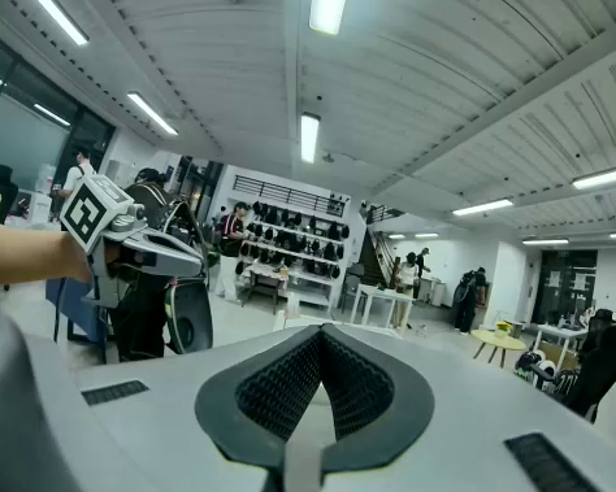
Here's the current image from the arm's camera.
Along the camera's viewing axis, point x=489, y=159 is 183 centimetres out.
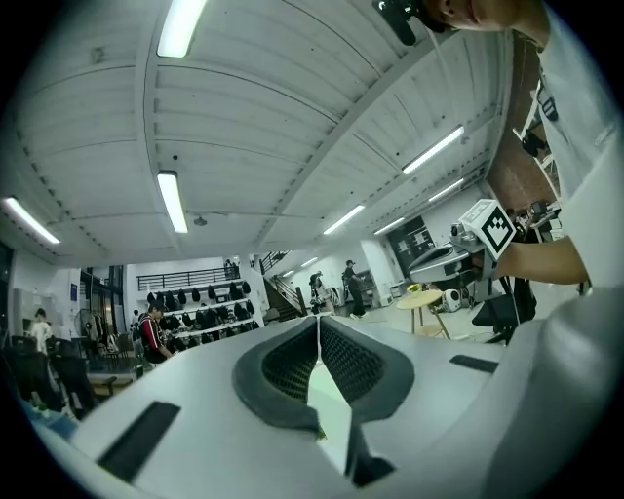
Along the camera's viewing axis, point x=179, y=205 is 132 centimetres out.
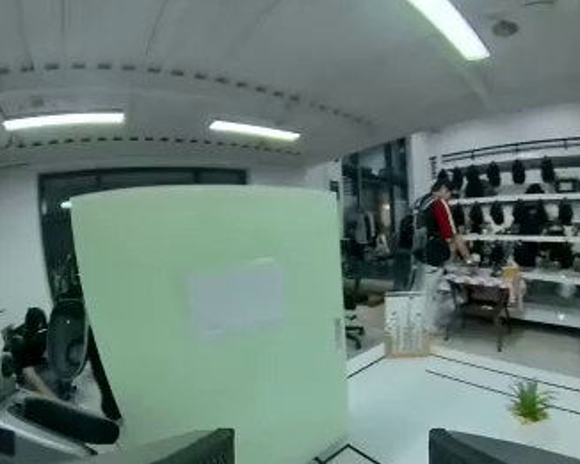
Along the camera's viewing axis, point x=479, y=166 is 251 centimetres out.
